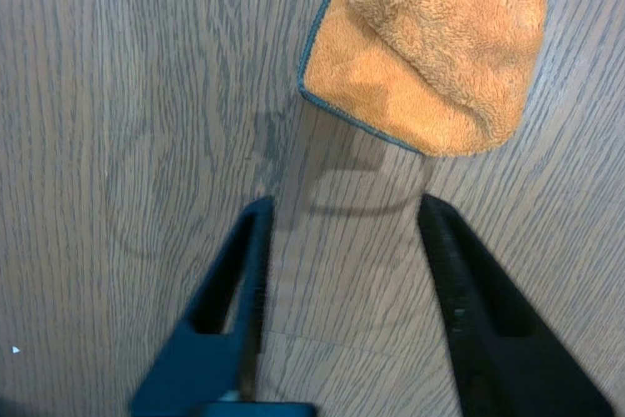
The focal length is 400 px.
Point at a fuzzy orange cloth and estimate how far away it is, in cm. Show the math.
Position in the image: (418, 64)
Edge pixels: (299, 78), (531, 78)
Span in the image = 531 - 299 = 232 px
True span ≈ 13.2 cm
Depth = focal length * true span / span in the image = 400 * 13.2 / 232 = 22.8 cm
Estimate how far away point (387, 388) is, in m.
0.362
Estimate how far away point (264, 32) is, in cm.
24.0
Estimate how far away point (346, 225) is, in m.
0.293
